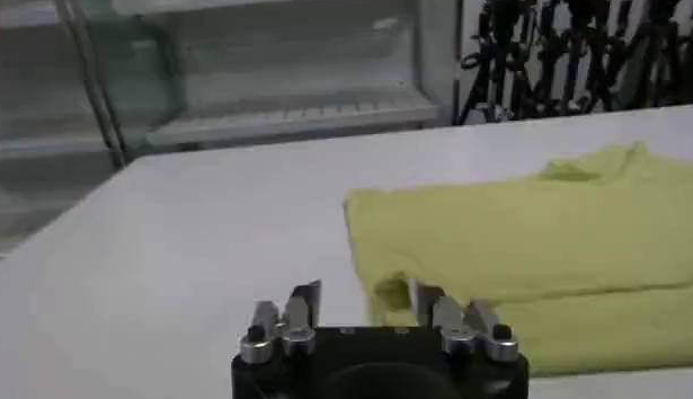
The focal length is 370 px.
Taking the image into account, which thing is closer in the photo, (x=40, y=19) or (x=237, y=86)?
(x=40, y=19)

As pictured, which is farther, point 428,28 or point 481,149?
point 428,28

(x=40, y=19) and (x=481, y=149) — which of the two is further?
(x=40, y=19)

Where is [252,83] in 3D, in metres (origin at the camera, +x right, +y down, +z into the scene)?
(-0.366, -0.452, 1.455)

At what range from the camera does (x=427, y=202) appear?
466mm

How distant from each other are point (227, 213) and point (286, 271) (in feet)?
0.527

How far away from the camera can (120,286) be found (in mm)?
359

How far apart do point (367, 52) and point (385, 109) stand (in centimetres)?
38.8

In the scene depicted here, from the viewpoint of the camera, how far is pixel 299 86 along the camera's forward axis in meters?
1.471

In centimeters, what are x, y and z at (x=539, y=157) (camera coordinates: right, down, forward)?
(29.6, -6.5, 57.0)

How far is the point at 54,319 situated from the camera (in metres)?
0.321

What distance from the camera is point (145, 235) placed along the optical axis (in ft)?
1.461

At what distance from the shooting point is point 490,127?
710mm

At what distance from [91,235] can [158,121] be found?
3.007ft

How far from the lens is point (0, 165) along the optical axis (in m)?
1.455

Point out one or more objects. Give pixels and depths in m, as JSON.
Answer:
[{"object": "shirt", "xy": [524, 249], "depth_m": 0.366}]

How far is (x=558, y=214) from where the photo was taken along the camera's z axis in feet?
1.363

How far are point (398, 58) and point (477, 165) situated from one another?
3.332 ft
